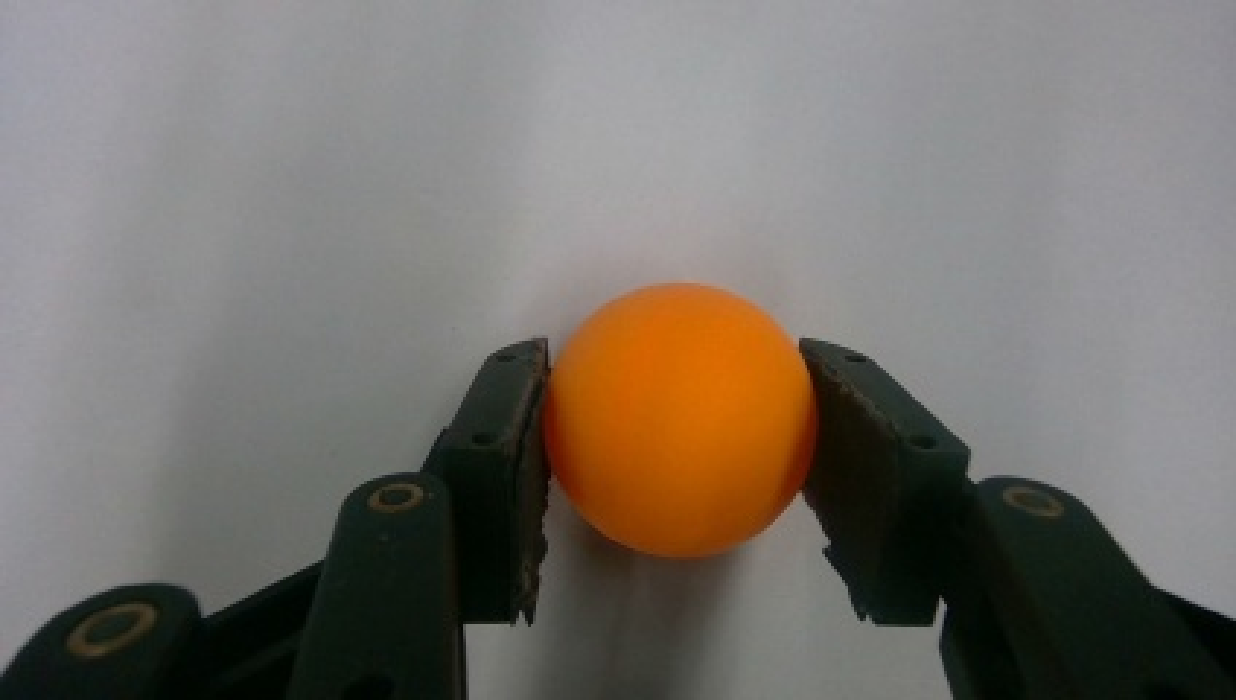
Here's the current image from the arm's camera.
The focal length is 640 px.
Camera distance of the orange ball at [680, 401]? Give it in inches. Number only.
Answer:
2.8
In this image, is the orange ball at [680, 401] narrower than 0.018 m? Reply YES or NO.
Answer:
NO.
